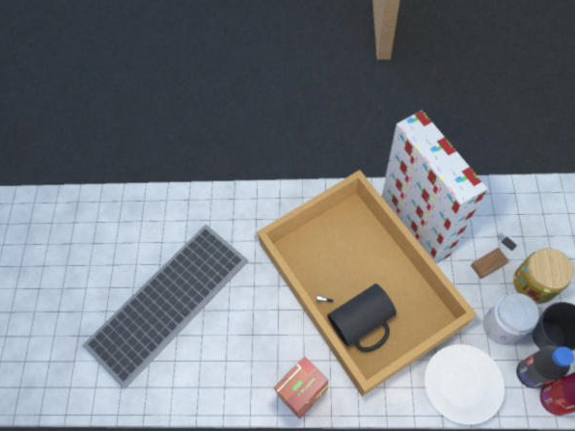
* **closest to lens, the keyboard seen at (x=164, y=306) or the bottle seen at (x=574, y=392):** the bottle
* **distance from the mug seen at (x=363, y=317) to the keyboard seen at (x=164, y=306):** 0.41 m
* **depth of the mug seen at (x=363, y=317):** 1.09 m
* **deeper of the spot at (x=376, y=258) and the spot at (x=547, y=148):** the spot at (x=547, y=148)
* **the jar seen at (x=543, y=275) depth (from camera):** 1.08 m
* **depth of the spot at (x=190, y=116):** 2.18 m
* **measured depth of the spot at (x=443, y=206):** 0.99 m
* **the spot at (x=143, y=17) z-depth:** 2.41 m
